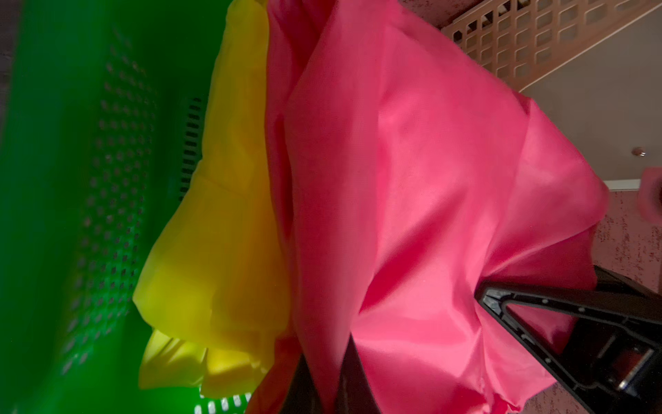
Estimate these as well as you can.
**Question:** i need the depth for point (236, 262)
**Answer:** Around 0.127 meters

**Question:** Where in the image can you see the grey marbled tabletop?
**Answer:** This photo doesn't show any grey marbled tabletop.

**Question:** Find a yellow garment. Give the pixel, then the depth in m.
**Answer:** (221, 250), 0.127 meters

**Question:** Point to the pink fabric, then give the depth in m.
**Answer:** (411, 197), 0.097 meters

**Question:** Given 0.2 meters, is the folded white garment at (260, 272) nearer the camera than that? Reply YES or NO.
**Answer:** The camera can't see the folded white garment from here.

